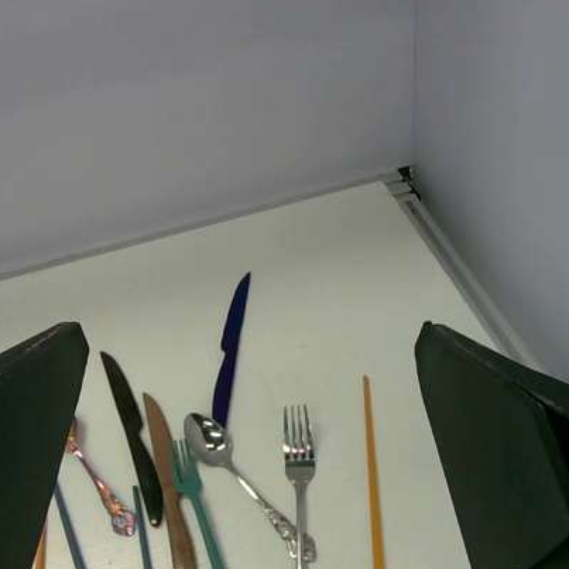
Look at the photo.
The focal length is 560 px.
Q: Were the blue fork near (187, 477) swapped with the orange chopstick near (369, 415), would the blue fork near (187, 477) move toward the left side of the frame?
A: no
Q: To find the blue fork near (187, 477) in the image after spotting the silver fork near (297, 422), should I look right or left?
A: left
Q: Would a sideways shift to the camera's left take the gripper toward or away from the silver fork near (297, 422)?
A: away from
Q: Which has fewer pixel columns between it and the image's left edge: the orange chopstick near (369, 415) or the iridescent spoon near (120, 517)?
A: the iridescent spoon
